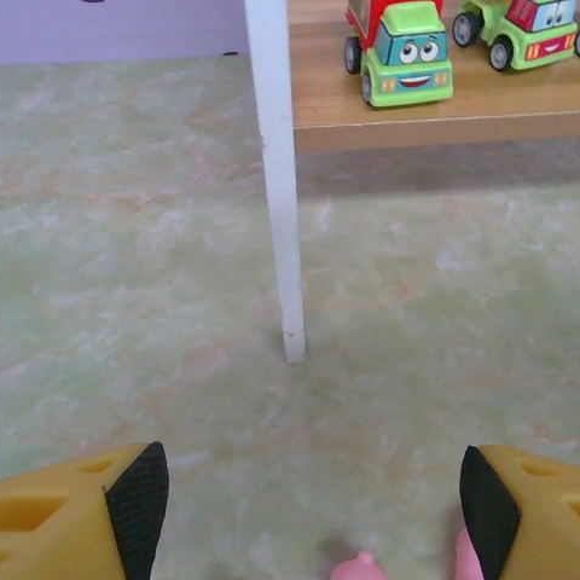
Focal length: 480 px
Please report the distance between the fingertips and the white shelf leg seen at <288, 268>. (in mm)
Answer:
about 131 mm
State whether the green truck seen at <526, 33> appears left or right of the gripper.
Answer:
right
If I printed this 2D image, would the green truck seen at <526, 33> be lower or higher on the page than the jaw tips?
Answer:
higher
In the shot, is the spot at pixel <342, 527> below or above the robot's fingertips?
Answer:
below
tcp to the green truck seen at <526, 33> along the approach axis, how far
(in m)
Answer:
about 0.130 m
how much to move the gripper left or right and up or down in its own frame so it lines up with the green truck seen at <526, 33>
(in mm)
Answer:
right: 76 mm, then up: 70 mm
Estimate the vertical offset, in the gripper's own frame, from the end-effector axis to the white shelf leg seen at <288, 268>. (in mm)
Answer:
down: 26 mm
